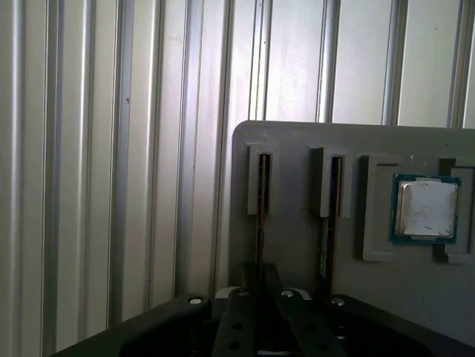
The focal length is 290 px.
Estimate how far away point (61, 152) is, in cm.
17.2
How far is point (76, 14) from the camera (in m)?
0.168
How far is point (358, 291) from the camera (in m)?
0.170
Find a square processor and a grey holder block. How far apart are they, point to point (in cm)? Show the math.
Square processor: pixel (424, 200), depth: about 15.5 cm
Grey holder block: pixel (256, 149), depth: about 15.5 cm
Difference across the image: about 9.4 cm
Depth difference = 15.5 - 15.5 = 0.0 cm
Total distance = sqrt(difference across the image^2 + depth difference^2) = sqrt(9.4^2 + 0.0^2) = 9.4 cm
